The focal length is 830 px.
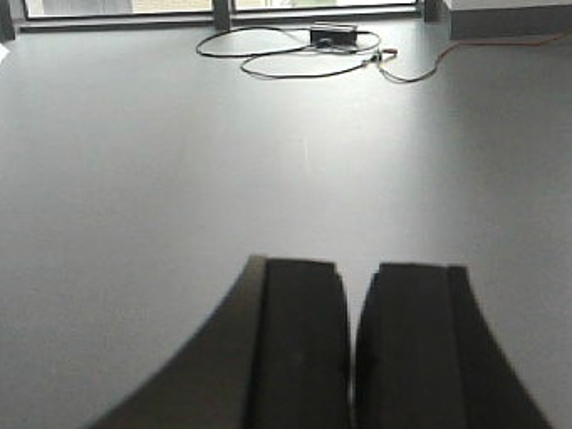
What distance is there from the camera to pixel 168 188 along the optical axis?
211.8 centimetres

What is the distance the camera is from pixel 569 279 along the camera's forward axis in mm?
1667

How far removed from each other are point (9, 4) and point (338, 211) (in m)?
1.713

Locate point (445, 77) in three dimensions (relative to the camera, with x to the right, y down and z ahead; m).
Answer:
(0.502, -0.428, 2.551)

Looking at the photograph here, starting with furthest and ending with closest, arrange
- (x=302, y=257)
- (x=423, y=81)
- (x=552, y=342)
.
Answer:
(x=423, y=81) > (x=302, y=257) > (x=552, y=342)

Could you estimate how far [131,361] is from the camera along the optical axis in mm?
1580

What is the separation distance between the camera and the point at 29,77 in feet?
9.217

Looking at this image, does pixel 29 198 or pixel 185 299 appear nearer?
pixel 185 299

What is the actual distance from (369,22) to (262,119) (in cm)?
85.2

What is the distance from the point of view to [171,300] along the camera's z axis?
1730 mm

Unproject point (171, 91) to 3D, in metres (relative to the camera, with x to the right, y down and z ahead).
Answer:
(-0.358, -0.391, 2.630)

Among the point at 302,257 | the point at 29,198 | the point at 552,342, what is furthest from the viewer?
the point at 29,198

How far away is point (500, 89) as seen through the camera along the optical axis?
2453 millimetres

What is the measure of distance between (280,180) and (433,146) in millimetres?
421

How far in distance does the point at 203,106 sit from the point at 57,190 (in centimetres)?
56.8

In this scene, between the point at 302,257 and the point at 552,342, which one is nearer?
the point at 552,342

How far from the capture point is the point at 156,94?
102.91 inches

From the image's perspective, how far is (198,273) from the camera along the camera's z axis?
1.800 meters

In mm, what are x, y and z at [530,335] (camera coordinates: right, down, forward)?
(454, 224, 1541)

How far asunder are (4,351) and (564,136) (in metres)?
1.450

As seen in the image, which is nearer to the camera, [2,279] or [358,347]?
[358,347]

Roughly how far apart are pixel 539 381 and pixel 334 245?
22.06 inches

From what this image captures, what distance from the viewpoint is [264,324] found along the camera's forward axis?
105 mm
